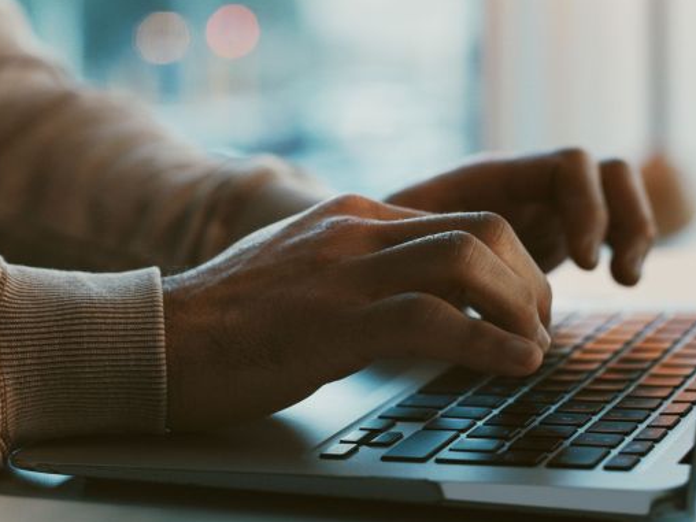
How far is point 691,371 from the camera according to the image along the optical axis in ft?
2.08

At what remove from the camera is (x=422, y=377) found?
646 millimetres

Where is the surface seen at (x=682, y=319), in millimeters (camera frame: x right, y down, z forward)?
(212, 37, 781)

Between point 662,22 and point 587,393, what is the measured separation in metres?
2.22

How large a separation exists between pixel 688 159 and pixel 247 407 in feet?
7.43

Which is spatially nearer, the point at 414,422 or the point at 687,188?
the point at 414,422

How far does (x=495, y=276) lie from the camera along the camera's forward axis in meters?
0.52

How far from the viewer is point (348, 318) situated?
51 cm

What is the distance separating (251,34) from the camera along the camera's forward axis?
4.69m

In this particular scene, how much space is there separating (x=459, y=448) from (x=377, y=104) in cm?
444

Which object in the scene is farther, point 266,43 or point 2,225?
point 266,43

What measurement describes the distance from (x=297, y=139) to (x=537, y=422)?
4.30 m

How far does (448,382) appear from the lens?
62cm

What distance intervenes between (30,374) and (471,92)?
3929 mm

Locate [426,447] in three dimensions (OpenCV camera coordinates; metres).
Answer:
(0.03, 0.07, 0.49)

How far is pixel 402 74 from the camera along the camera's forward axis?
478 cm

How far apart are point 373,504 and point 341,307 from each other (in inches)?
3.4

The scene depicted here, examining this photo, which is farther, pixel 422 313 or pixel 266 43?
pixel 266 43

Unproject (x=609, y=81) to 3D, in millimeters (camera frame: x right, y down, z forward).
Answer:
(581, -400, 2747)

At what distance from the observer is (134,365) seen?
1.72 feet

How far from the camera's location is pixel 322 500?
0.49 metres

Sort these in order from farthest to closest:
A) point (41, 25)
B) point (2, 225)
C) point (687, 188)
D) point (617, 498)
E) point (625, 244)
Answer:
point (41, 25)
point (687, 188)
point (2, 225)
point (625, 244)
point (617, 498)

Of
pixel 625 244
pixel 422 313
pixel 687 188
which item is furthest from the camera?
pixel 687 188
